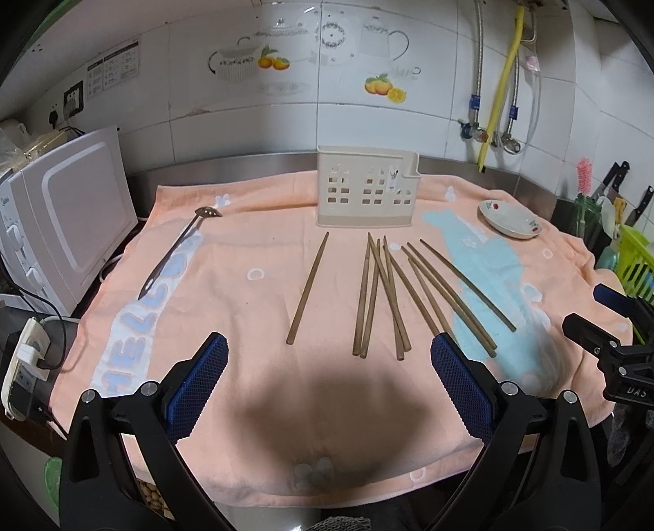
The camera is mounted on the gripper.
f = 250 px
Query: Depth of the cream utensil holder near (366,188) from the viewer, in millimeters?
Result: 425 mm
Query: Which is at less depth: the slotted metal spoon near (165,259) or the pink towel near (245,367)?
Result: The pink towel
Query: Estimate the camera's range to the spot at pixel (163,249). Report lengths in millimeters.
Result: 361 mm
